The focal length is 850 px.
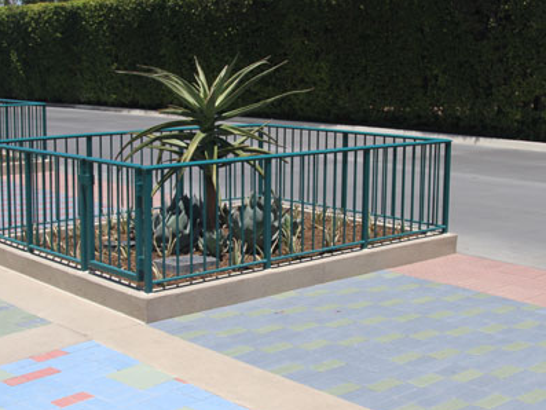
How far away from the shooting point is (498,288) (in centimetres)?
743

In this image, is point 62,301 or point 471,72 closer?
point 62,301

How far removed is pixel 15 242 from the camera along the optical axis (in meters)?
8.08

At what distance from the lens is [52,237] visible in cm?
789

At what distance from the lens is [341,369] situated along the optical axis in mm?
5506

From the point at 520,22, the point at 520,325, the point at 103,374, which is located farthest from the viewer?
the point at 520,22

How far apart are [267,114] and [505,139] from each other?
8.03m

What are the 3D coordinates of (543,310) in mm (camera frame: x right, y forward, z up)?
(2167, 6768, -841)

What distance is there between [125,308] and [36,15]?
2747 cm

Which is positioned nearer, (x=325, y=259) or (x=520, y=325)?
(x=520, y=325)

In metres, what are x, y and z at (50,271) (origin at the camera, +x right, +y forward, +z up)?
(-1.92, 7.34, -0.57)

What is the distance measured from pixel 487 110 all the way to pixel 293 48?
6.11 metres

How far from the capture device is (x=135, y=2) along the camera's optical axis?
27.7 m

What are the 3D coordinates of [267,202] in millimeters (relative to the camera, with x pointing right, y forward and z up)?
(-46, 7129, 18)

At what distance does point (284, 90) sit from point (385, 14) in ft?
14.2

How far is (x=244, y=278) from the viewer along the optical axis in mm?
6958

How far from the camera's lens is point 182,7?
2610 centimetres

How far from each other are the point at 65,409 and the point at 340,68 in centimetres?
1830

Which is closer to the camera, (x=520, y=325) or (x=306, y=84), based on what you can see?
(x=520, y=325)

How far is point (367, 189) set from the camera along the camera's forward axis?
26.2ft

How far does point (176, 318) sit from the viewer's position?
6.52 meters

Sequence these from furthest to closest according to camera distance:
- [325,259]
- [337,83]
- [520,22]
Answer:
1. [337,83]
2. [520,22]
3. [325,259]

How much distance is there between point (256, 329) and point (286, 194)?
21.9 ft
